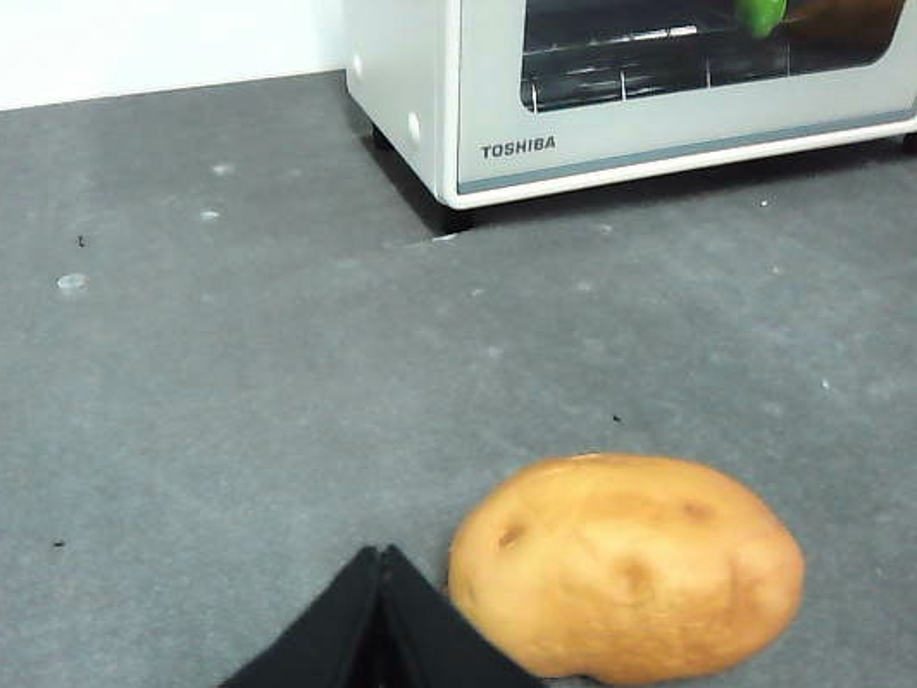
Is the oven at (x=624, y=102) to the gripper's left or to its right?
It's right for the oven at (x=624, y=102).
Which side of the fingers is the potato at (x=624, y=568) on, and how far over? No need to be exact.
Roughly 0.06 m right.
In the gripper's own coordinates, how far up or down is the oven at (x=624, y=102) from its approach axis? No need to be exact.
About 0.08 m up.
Estimate how much forward motion is left before the fingertips draw level with the oven at (x=624, y=102). No need to be exact.
0.33 m along the approach axis.
